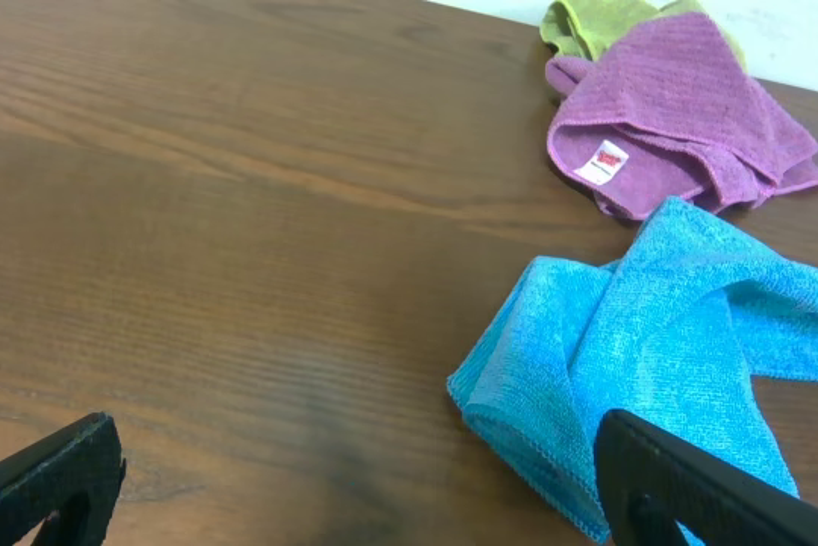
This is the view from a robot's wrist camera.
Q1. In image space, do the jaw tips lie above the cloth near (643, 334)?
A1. No.

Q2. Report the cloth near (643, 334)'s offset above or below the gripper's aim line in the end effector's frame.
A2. 44 millimetres down.

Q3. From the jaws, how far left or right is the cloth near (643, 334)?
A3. 129 millimetres right.

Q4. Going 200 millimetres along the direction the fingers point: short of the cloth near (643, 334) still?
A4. No.

